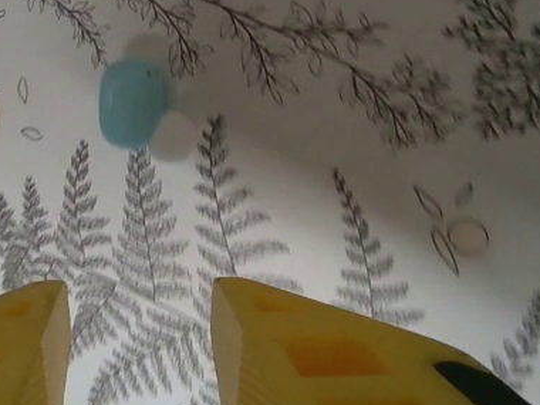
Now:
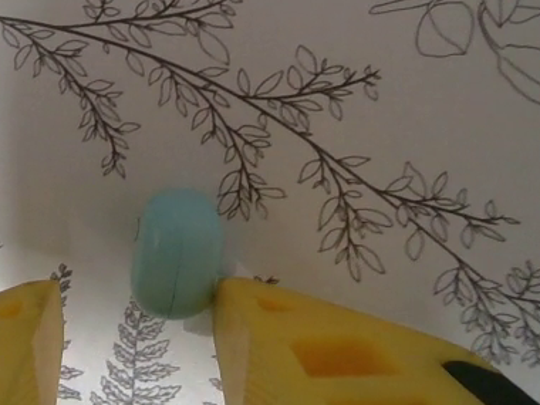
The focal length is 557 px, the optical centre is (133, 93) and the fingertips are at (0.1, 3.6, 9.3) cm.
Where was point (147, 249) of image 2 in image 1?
[106, 108]
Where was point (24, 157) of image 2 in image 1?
[45, 69]
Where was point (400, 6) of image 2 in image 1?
out of view
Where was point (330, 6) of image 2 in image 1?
out of view
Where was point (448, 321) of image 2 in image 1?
[359, 121]
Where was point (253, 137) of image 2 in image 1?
[182, 13]
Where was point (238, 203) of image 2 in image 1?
[183, 65]
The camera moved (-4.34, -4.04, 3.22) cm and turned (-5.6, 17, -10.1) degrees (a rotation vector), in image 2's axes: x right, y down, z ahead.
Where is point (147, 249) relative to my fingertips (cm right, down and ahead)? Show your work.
Match in image 1: (106, 108)
Lens distortion: small
With the camera's turn undone = (106, 108) rotated by (5.6, -17, 10.1) degrees = (-64, 32)
Disparity in y = 32 - 249 = -217 px
Pixels from centre = 32 - 93 = -61 px
Depth = (focal length * move down - pixels from centre * move ahead) / disparity = (557 * (-4.04) - (-61) * 3.22) / (-217) = (-2250.28 - (-196.42)) / (-217) = -2053.86 / (-217) = 9.5 cm
Right of the camera = (x - centre x) * depth / focal length = (147 - 133) * 9.5 / 557 = 0.2 cm
Down from the camera = (y - centre y) * depth / focal length = (249 - 93) * 9.5 / 557 = 2.7 cm
From the fingertips = (right, down, depth) - fingertips = (0.2, 2.7, 9.5) - (0.1, 3.6, 9.3) = (0.1, -0.9, 0.2) cm
Would closing now pinch that exact spot? yes
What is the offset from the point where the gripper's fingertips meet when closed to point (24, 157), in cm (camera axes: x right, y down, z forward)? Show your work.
Match in image 1: (45, 69)
Lens distortion: small
With the camera's turn undone = (45, 69) rotated by (5.6, -17, 10.1) degrees = (-128, -24)
Disparity in y = -24 - 157 = -181 px
Pixels from centre = -24 - 93 = -117 px
Depth = (focal length * move down - pixels from centre * move ahead) / disparity = (557 * (-4.04) - (-117) * 3.22) / (-181) = (-2250.28 - (-376.74)) / (-181) = -1873.54 / (-181) = 10.4 cm
Right of the camera = (x - centre x) * depth / focal length = (24 - 133) * 10.4 / 557 = -2.0 cm
Down from the camera = (y - centre y) * depth / focal length = (157 - 93) * 10.4 / 557 = 1.2 cm
From the fingertips = (right, down, depth) - fingertips = (-2.0, 1.2, 10.4) - (0.1, 3.6, 9.3) = (-2.1, -2.4, 1.1) cm
Would closing now pinch that exact spot? no
